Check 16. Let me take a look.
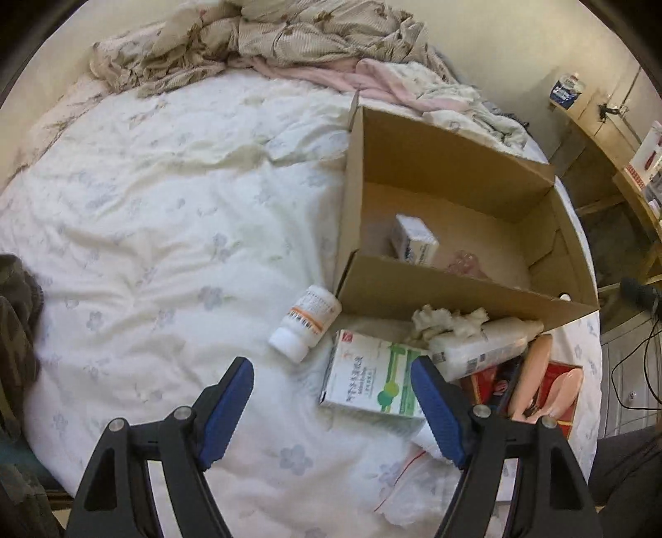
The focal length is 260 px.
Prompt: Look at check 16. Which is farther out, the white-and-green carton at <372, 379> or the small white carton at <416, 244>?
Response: The small white carton is further away.

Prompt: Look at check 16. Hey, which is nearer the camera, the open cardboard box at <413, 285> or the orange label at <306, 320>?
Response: The open cardboard box, I think.

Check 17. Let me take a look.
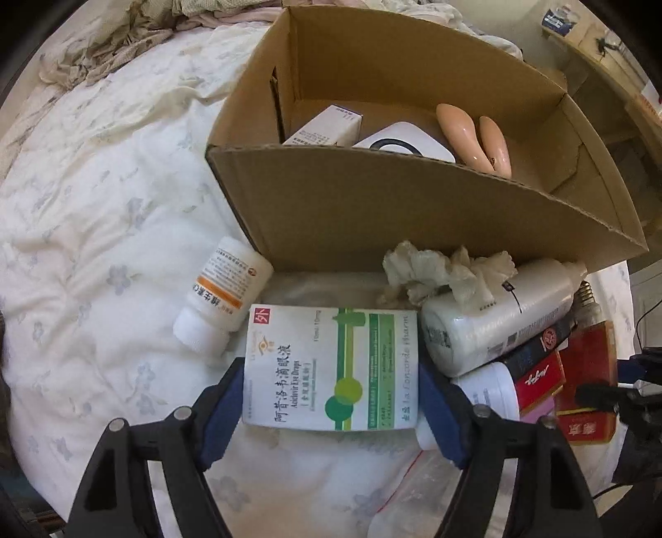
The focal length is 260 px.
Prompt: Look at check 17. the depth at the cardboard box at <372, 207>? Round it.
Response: Estimated at 8 centimeters.

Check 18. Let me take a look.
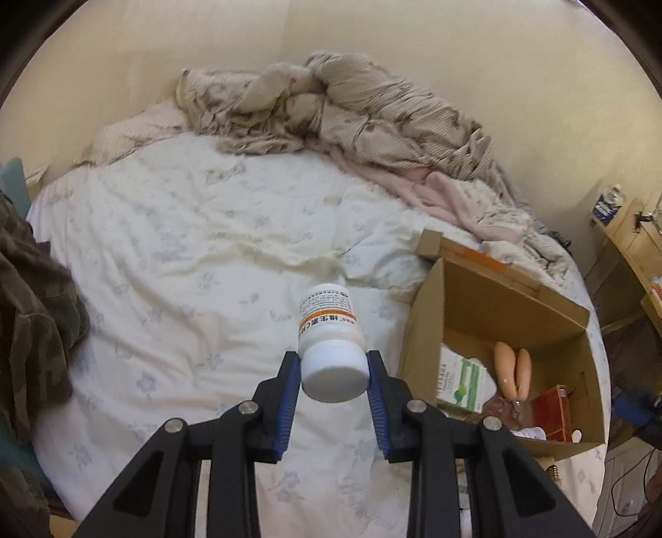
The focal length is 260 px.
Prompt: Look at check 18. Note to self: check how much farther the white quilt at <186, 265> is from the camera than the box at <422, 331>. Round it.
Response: Approximately 8 centimeters.

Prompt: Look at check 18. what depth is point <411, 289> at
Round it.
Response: About 34 centimeters from the camera.

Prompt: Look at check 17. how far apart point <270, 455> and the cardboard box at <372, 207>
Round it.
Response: Just about 12 centimeters.

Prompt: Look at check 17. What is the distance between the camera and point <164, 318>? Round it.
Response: 12 centimeters from the camera.

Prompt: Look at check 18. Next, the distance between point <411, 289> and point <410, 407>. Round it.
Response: Just about 29 centimeters.

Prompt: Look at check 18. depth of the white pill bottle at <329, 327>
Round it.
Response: 12 centimeters or so.

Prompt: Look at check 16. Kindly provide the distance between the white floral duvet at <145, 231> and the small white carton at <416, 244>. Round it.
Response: The distance is about 28 centimeters.

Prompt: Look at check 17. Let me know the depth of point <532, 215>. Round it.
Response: About 7 centimeters.

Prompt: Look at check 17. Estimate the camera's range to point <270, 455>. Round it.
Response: Its depth is about 11 centimeters.

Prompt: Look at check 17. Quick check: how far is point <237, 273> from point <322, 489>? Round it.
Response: It comes to 12 centimeters.

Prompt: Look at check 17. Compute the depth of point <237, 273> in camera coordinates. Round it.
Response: About 11 centimeters from the camera.

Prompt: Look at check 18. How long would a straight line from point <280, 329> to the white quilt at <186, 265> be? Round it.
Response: Roughly 17 centimeters in a straight line.

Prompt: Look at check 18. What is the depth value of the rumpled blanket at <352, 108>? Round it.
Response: Estimated at 67 centimeters.

